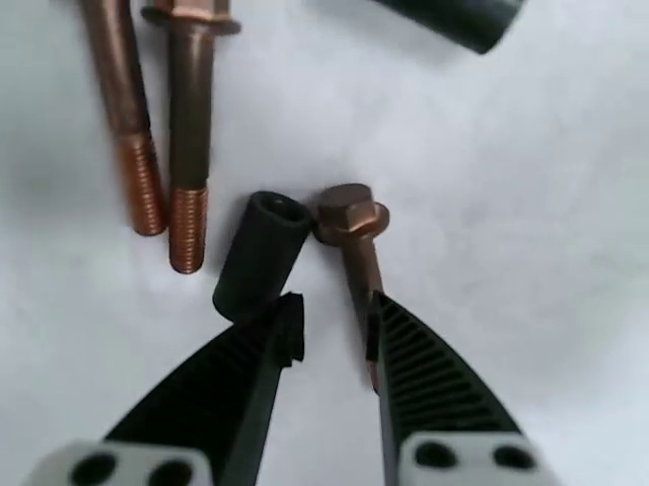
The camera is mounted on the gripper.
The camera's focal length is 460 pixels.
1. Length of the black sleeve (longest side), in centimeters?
4.1 centimetres
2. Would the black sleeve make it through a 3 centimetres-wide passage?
yes
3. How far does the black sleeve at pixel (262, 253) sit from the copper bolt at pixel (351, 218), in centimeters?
2.6 centimetres
